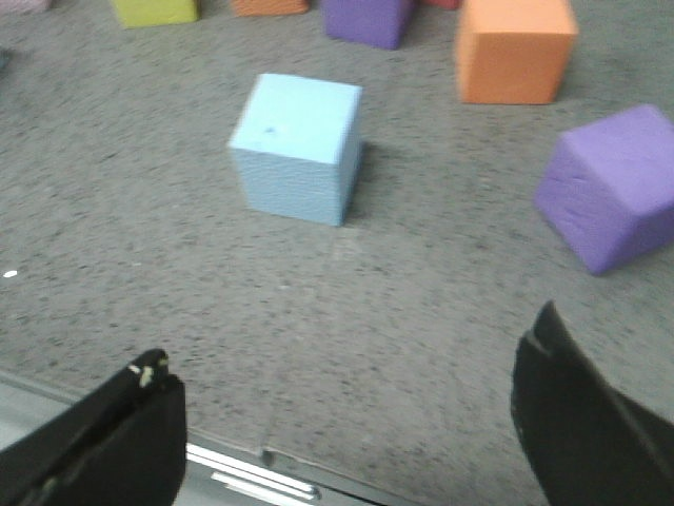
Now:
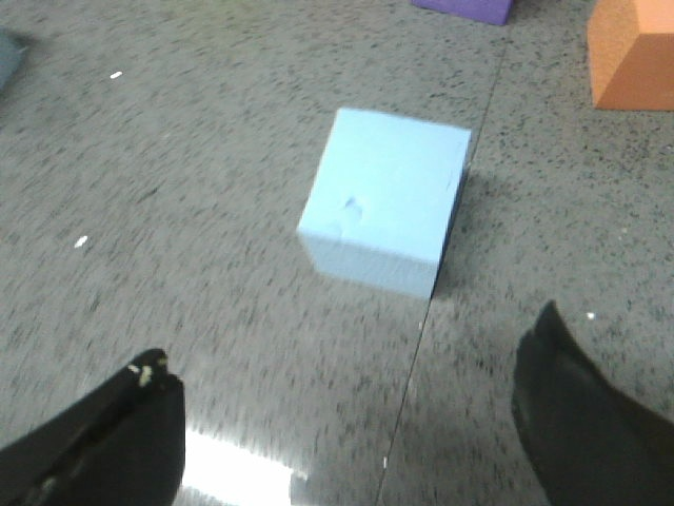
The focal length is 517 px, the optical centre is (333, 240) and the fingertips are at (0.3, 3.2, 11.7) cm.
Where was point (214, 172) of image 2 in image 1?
[165, 142]
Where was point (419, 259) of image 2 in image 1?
[323, 164]
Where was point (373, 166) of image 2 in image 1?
[287, 107]
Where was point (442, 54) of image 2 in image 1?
[349, 67]
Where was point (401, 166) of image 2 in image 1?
[308, 108]
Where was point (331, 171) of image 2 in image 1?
[256, 111]
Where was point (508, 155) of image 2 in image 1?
[400, 132]
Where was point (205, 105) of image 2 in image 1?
[159, 98]
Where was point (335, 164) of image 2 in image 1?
[259, 107]
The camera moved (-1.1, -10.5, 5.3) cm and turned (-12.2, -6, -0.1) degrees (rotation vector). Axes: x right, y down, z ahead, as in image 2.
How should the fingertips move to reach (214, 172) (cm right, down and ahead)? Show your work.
In image 1: (165, 142)
Lens distortion: small
With the camera's turn undone = (165, 142) rotated by (12.2, 6, 0.1) degrees = (215, 26)
Disparity in y = 26 - 172 = -146 px
Pixels from centre = 26 - 240 = -214 px
Depth = (focal length * move down - pixels from centre * move ahead) / disparity = (517 * (-10.5) - (-214) * 5.3) / (-146) = (-5428.5 - (-1134.2)) / (-146) = -4294.3 / (-146) = 29.4 cm
Right of the camera = (x - centre x) * depth / focal length = (214 - 333) * 29.4 / 517 = -6.8 cm
Down from the camera = (y - centre y) * depth / focal length = (172 - 240) * 29.4 / 517 = -3.9 cm
Offset = (right, down, depth) - fingertips = (-6.8, -3.9, 29.4) - (0.3, 3.2, 11.7) = (-7.1, -7.1, 17.7) cm
If I closed now, would that point be between the fingertips? no
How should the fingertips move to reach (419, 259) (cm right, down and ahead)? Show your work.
In image 1: (323, 164)
Lens distortion: small
With the camera's turn undone = (323, 164) rotated by (12.2, 6, 0.1) degrees = (379, 45)
Disparity in y = 45 - 259 = -214 px
Pixels from centre = 45 - 240 = -195 px
Depth = (focal length * move down - pixels from centre * move ahead) / disparity = (517 * (-10.5) - (-195) * 5.3) / (-214) = (-5428.5 - (-1033.5)) / (-214) = -4395 / (-214) = 20.5 cm
Right of the camera = (x - centre x) * depth / focal length = (419 - 333) * 20.5 / 517 = 3.4 cm
Down from the camera = (y - centre y) * depth / focal length = (259 - 240) * 20.5 / 517 = 0.8 cm
Offset = (right, down, depth) - fingertips = (3.4, 0.8, 20.5) - (0.3, 3.2, 11.7) = (3.1, -2.4, 8.8) cm
If I closed now, would that point be between the fingertips? no
